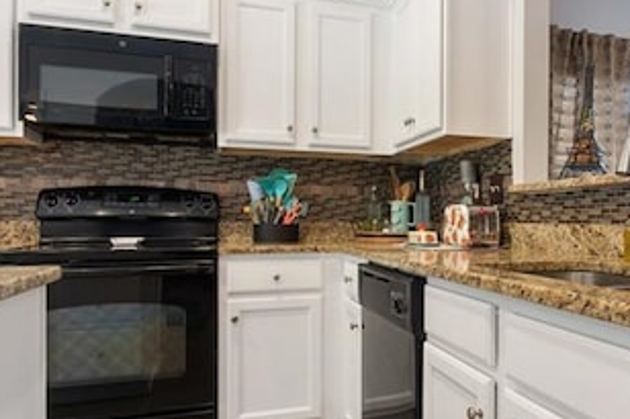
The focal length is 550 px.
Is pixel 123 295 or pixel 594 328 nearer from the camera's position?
pixel 594 328

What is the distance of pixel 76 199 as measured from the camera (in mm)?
2743

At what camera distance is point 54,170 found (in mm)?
2940

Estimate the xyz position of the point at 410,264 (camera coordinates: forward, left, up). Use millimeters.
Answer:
(1499, -273, -155)

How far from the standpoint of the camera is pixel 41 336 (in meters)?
1.33

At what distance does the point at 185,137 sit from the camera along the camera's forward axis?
2.82 meters

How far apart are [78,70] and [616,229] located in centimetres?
223

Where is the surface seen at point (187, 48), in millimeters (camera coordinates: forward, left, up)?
(2639, 528, 712)

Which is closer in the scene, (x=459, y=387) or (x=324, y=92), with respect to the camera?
(x=459, y=387)

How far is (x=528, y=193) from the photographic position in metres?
2.06

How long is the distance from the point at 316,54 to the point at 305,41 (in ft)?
0.24

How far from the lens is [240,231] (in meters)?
3.06

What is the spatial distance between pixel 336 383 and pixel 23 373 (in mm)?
1505

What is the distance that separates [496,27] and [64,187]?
2.14 metres

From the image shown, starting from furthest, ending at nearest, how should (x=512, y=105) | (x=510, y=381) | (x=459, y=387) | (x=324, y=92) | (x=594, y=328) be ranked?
(x=324, y=92), (x=512, y=105), (x=459, y=387), (x=510, y=381), (x=594, y=328)

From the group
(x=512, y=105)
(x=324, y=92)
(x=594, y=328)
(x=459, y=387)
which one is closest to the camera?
(x=594, y=328)

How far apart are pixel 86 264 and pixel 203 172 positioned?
0.86 metres

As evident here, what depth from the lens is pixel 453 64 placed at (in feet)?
7.11

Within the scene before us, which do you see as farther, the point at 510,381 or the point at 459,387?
the point at 459,387

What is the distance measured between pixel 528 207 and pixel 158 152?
187 centimetres

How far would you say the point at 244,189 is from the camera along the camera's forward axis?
10.1 feet

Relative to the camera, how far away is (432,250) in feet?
6.74

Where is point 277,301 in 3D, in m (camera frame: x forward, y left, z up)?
(2.48, 0.14, -0.41)
